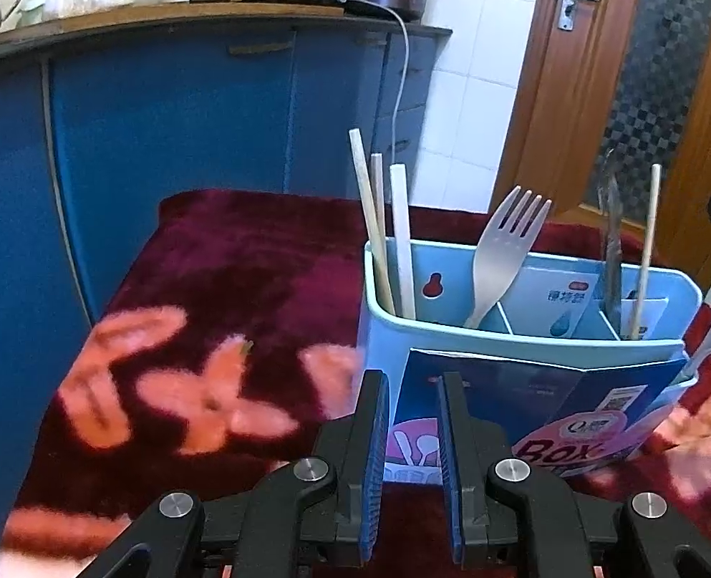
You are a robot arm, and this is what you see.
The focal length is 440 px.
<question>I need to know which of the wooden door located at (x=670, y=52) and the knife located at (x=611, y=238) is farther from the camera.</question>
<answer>The wooden door.</answer>
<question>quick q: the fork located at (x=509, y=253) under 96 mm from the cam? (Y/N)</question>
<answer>N.</answer>
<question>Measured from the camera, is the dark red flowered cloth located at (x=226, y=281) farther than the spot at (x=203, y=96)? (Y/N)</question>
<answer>N.</answer>
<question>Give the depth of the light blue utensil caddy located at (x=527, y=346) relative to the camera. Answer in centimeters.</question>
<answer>Around 15 cm.</answer>
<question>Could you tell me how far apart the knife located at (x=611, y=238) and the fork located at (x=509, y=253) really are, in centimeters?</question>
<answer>Around 5 cm.</answer>
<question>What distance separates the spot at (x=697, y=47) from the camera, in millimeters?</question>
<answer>Around 872 mm.</answer>
